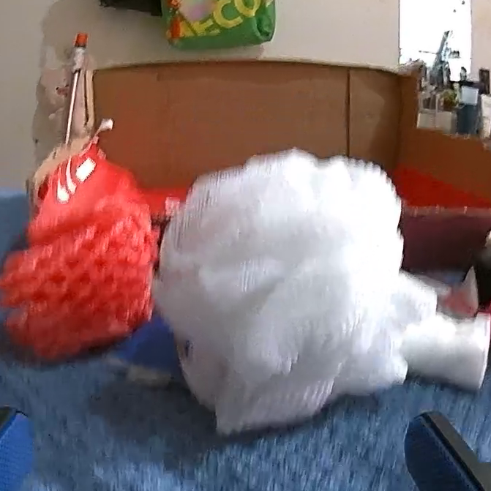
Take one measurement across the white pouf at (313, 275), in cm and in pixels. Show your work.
Actual size ≈ 8.2 cm
Edge pixels: (290, 150), (337, 399)
Size in pixels = √((337 − 290)² + (399 − 150)²) = 253 px
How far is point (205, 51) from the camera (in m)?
1.254
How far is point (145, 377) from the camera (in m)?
0.167
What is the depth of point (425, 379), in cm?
16.5
